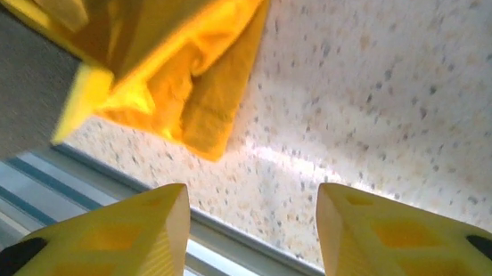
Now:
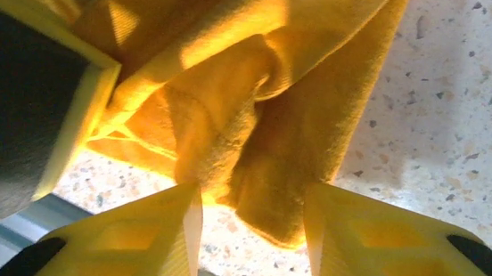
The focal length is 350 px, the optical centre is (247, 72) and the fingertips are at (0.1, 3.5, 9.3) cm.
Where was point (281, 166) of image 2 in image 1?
[203, 111]
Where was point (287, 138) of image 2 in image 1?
[207, 95]
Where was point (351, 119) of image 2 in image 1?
[240, 81]
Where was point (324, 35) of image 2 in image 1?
[224, 35]
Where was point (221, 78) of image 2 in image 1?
[173, 65]
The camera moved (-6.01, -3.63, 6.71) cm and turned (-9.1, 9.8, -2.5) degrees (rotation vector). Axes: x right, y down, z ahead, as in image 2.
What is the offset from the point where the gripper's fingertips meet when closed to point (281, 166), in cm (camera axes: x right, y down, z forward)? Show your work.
Match in image 1: (203, 111)
Lens distortion: small
With the camera's turn undone = (203, 111) rotated by (9.1, -9.8, 2.5) degrees = (140, 52)
Shift in x = 140 - 281 = -141 px
Pixels from centre = 140 - 247 = -107 px
Depth = (focal length * move right - pixels from centre * move ahead) / shift = (350 * (-6.01) - (-107) * 6.71) / (-141) = (-2103.5 - (-717.97)) / (-141) = -1385.53 / (-141) = 9.8 cm
Right of the camera = (x - centre x) * depth / focal length = (281 - 247) * 9.8 / 350 = 1.0 cm
Down from the camera = (y - centre y) * depth / focal length = (166 - 72) * 9.8 / 350 = 2.6 cm
Offset = (right, down, depth) - fingertips = (1.0, 2.6, 9.8) - (0.1, 3.5, 9.3) = (0.9, -0.9, 0.5) cm
Between the fingers? maybe
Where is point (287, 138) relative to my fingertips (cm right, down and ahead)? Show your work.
Match in image 1: (207, 95)
Lens distortion: small
With the camera's turn undone = (207, 95) rotated by (9.1, -9.8, 2.5) degrees = (144, 36)
Shift in x = 144 - 287 = -143 px
Pixels from centre = 144 - 247 = -103 px
Depth = (focal length * move right - pixels from centre * move ahead) / shift = (350 * (-6.01) - (-103) * 6.71) / (-143) = (-2103.5 - (-691.13)) / (-143) = -1412.37 / (-143) = 9.9 cm
Right of the camera = (x - centre x) * depth / focal length = (287 - 247) * 9.9 / 350 = 1.1 cm
Down from the camera = (y - centre y) * depth / focal length = (138 - 72) * 9.9 / 350 = 1.9 cm
Offset = (right, down, depth) - fingertips = (1.1, 1.9, 9.9) - (0.1, 3.5, 9.3) = (1.0, -1.6, 0.6) cm
Between the fingers? maybe
